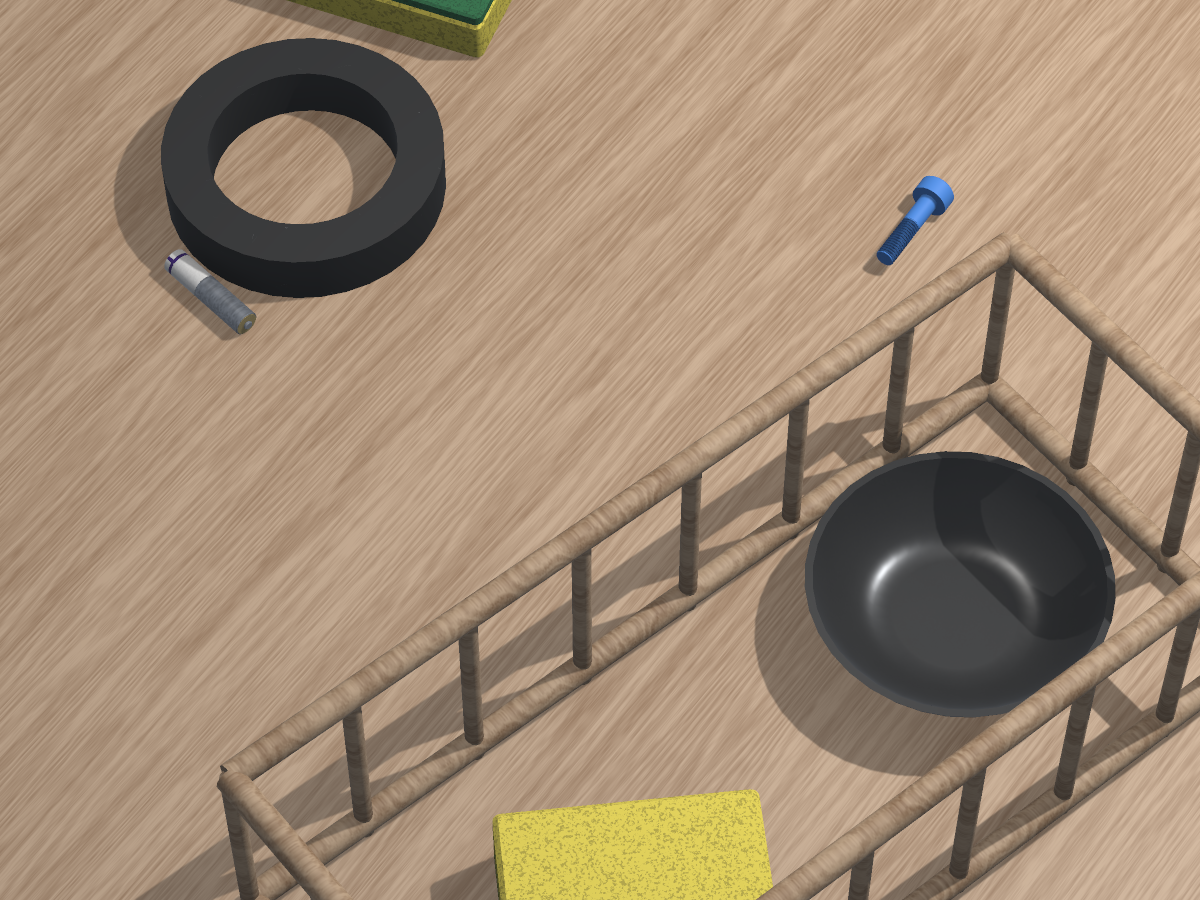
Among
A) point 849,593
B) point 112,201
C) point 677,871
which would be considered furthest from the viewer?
point 112,201

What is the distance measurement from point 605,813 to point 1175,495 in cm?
24.2

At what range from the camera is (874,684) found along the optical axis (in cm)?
137.0

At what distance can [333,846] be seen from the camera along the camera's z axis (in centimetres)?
135.3

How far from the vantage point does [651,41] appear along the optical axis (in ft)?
5.15

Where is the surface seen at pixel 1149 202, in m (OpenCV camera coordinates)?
(0.222, -0.100, 1.525)

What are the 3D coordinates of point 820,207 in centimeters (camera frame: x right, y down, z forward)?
(8.9, -9.8, 152.3)

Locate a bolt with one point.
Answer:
(926,205)

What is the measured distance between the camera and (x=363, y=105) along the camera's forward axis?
5.038 feet

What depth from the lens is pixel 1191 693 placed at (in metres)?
1.39

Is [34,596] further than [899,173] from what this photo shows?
No

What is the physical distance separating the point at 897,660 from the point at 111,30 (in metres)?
0.44

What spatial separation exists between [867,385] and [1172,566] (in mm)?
142

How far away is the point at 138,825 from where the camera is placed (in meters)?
1.37

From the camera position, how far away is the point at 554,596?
4.669 ft

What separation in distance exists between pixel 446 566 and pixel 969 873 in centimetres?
23.3

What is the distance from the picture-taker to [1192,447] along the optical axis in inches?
53.41

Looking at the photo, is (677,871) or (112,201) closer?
(677,871)
